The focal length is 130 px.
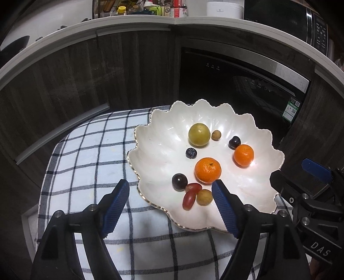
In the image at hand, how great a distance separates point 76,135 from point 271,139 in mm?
499

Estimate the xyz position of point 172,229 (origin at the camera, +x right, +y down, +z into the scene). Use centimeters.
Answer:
(0.4, 12.9, 17.6)

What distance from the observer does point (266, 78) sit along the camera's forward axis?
12.87 inches

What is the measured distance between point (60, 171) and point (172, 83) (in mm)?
711

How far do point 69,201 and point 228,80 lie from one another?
0.649 m

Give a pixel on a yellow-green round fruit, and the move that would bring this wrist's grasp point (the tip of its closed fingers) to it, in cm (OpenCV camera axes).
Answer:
(199, 135), offset (6.1, -5.9, 13.4)

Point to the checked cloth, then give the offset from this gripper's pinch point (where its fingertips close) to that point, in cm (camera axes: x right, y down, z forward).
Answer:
(86, 155), offset (-19.7, -1.4, 13.6)

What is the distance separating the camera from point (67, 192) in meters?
0.198

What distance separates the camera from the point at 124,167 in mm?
255

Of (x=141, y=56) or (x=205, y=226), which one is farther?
(x=141, y=56)

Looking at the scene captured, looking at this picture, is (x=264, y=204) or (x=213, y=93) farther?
(x=213, y=93)

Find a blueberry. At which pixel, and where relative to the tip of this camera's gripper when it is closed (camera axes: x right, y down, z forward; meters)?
(190,153), offset (0.042, -0.022, 0.130)

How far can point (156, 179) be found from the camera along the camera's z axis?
214mm

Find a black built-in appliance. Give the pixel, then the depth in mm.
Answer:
[237,82], 438 mm

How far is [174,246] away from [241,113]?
543 mm

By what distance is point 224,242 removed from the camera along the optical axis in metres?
0.156

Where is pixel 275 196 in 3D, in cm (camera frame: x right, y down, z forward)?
(16.5, 7.7, 14.6)

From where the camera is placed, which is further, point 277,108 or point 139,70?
point 139,70

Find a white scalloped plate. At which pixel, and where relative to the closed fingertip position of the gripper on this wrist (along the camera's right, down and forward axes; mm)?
(163, 134), offset (-13, -62, 152)

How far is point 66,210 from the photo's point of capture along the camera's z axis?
0.561ft

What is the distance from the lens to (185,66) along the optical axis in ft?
1.977

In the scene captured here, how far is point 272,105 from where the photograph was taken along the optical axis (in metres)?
0.362
